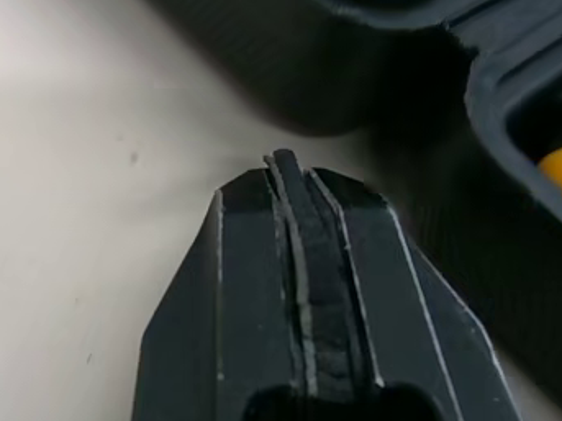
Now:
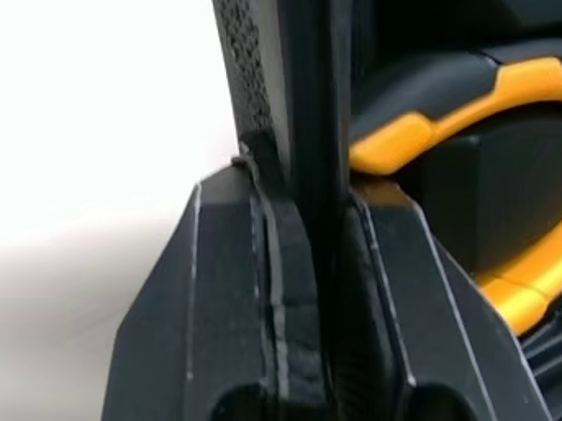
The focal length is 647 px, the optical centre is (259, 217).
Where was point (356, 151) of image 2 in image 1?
moved
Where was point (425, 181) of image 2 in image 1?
moved
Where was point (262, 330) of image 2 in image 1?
on the gripper
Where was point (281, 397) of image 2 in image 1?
on the gripper
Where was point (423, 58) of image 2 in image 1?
moved
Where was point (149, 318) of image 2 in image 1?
on the gripper
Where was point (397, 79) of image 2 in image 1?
moved
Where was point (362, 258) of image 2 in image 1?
on the gripper
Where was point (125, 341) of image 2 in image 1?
on the gripper
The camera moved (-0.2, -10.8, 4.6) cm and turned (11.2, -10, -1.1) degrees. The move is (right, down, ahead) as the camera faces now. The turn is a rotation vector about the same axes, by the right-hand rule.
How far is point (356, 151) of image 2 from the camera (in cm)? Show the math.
In image 1: it moved, so can't triangulate
Depth by eye ≈ 7.7 cm
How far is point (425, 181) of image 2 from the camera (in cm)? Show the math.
In image 1: it moved, so can't triangulate
Depth by eye ≈ 8.8 cm
